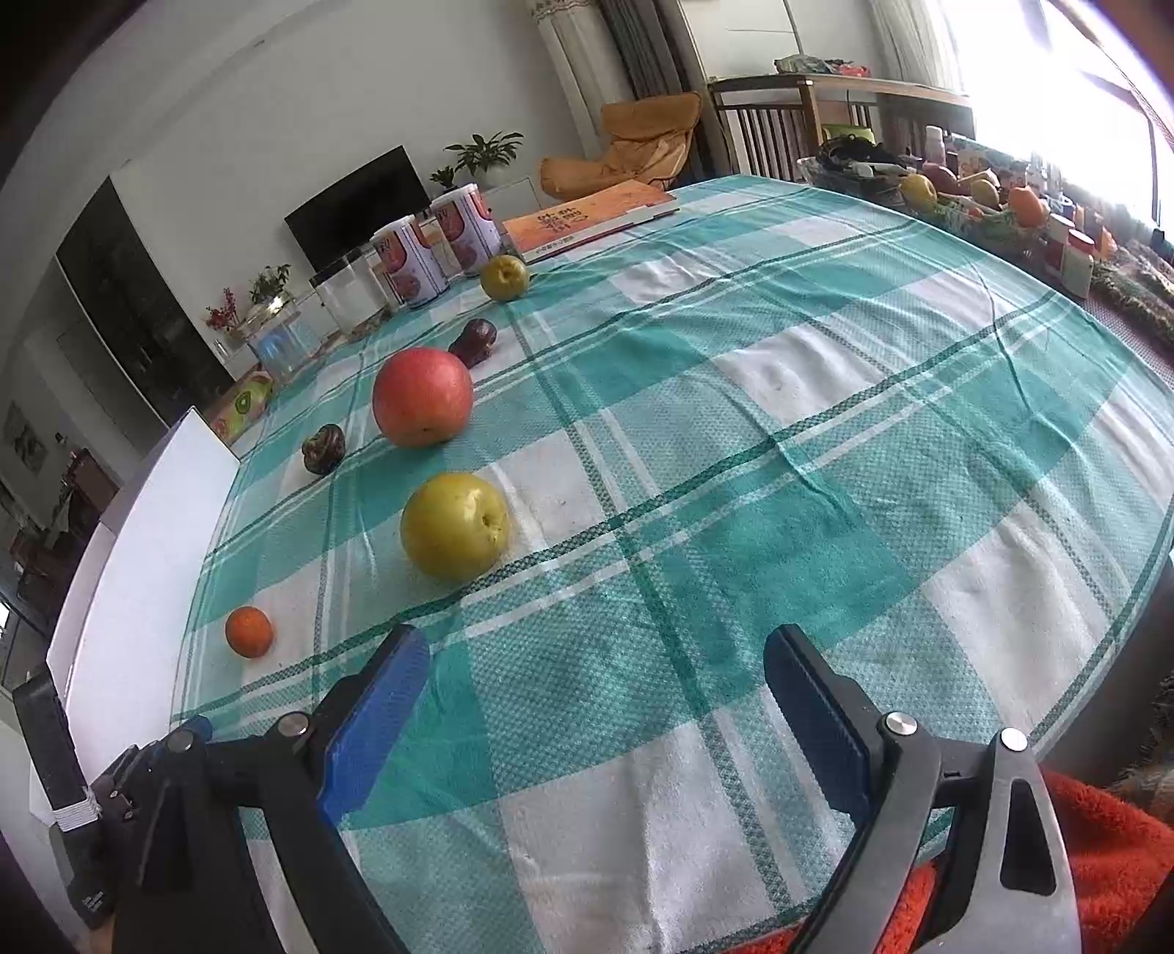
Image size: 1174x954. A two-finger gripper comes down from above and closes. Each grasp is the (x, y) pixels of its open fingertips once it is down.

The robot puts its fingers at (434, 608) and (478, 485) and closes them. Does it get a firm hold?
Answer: Yes

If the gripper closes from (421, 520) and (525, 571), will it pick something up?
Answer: Yes

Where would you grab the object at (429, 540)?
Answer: [[409, 591], [521, 489]]

